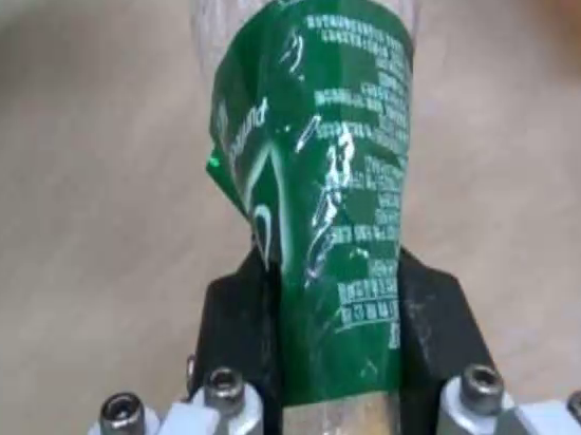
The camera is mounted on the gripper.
distance camera to the spot at x=132, y=137:
17.3 inches.
the spot at x=10, y=230 depth value:
13.9 inches.
camera distance difference the spot at x=494, y=208 vs the green label near x=321, y=182:
18.5 inches.
